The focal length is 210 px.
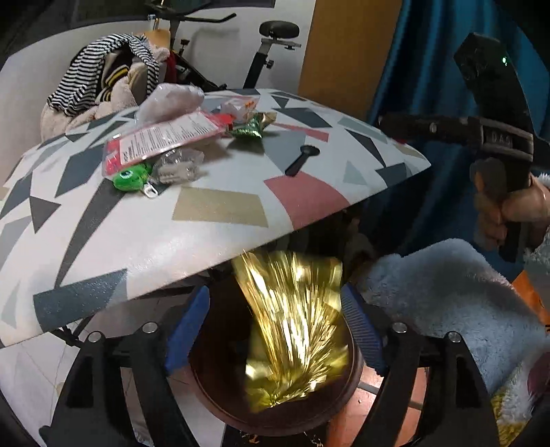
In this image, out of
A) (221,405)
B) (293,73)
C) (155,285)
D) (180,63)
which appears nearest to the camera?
(155,285)

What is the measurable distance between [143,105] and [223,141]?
14.9 cm

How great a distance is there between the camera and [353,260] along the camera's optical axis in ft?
2.415

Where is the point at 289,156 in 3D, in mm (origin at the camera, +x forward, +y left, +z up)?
(276, -23, 98)

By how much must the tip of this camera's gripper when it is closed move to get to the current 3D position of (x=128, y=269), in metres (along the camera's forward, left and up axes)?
(0.004, 0.113, 0.003)

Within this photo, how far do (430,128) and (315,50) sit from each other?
2.375 feet

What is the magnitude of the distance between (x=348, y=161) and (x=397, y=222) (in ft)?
1.441

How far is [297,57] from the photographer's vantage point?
3.161 ft

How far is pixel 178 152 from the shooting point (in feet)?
0.648

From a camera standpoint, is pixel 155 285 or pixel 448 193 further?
pixel 448 193

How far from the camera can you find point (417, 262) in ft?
1.115

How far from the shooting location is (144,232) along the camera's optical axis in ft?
0.522

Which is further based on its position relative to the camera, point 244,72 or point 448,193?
point 244,72

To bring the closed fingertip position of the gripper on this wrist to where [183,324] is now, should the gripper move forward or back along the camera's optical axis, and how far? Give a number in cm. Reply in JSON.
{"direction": "back", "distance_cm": 4.9}

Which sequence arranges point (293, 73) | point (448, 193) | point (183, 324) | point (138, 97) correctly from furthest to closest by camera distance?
point (293, 73) > point (138, 97) > point (448, 193) > point (183, 324)

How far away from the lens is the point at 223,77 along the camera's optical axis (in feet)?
3.661

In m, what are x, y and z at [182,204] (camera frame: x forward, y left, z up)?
(0.188, 0.086, 0.023)

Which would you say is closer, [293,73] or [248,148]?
[248,148]

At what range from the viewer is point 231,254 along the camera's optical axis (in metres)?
0.169

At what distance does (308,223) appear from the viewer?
0.687ft

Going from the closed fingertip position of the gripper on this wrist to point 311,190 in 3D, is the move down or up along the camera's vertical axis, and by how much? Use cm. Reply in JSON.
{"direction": "up", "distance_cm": 7.7}

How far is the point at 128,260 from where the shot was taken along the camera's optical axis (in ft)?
0.456

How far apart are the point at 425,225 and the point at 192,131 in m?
0.563

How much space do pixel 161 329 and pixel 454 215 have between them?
1.881 feet

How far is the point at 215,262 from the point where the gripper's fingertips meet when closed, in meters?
0.056

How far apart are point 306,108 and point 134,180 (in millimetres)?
471

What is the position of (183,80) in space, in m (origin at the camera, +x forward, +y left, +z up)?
(0.899, 0.510, 0.836)
